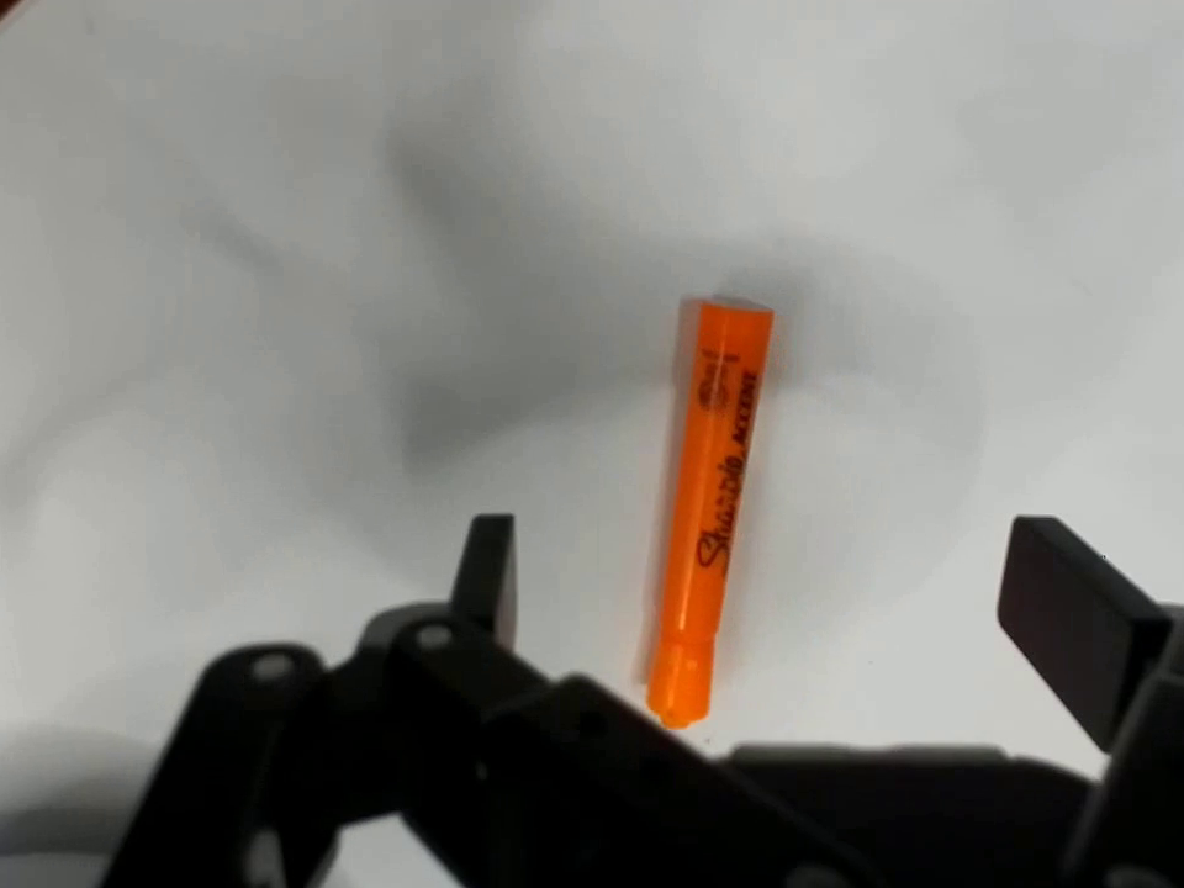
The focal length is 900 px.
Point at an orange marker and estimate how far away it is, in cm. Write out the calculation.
Location: (735, 322)
Edges: (674, 511), (736, 519)
Apparent size = √((736 - 674)² + (519 - 511)²) = 63 px
Real size ≈ 1.5 cm
Depth = focal length × real size / apparent size = 900 × 1.5 / 63 = 21.4 cm
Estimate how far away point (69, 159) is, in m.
0.208
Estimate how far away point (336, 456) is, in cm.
23.3
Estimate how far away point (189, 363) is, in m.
0.223
